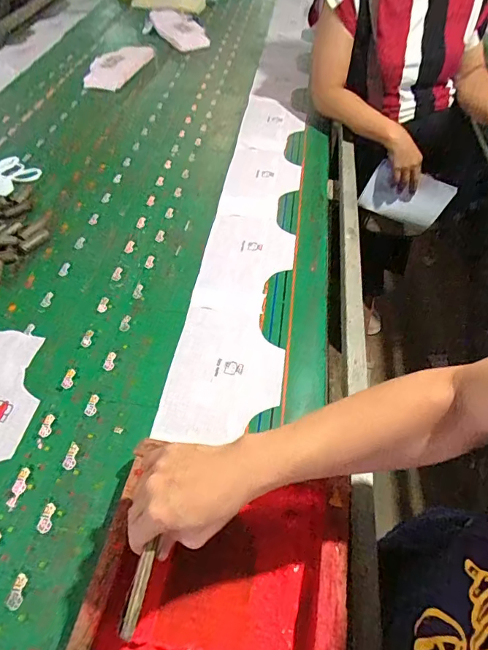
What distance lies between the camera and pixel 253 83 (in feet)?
4.01

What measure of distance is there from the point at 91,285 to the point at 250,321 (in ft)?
0.96

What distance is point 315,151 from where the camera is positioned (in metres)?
1.04

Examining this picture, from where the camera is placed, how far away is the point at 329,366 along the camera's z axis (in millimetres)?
640

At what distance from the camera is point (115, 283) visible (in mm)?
761

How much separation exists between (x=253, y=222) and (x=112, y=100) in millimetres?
679

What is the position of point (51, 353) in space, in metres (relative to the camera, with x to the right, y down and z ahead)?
(-0.301, 0.044, 0.667)

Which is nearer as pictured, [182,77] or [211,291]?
[211,291]

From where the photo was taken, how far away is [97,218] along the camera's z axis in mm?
874

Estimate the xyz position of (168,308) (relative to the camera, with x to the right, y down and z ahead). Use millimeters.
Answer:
(-127, -28, 717)

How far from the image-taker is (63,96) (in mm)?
1229

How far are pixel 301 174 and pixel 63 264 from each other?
551 millimetres

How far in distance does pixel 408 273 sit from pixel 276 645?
1488 millimetres

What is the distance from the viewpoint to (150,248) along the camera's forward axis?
0.81m

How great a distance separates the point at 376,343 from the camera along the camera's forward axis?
5.987 ft

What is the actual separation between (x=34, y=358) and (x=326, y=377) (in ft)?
1.47

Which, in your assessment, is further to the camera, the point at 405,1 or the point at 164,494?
the point at 405,1

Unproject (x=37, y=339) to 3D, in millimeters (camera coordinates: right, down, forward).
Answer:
(-329, 23, 679)

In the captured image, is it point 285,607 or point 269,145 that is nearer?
point 285,607

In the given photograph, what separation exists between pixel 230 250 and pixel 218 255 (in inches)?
1.08

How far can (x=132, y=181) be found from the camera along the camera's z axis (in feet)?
3.12

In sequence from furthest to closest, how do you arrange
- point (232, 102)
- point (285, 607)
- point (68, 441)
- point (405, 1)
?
point (232, 102)
point (405, 1)
point (68, 441)
point (285, 607)

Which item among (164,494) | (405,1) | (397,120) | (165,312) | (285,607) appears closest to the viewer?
(164,494)
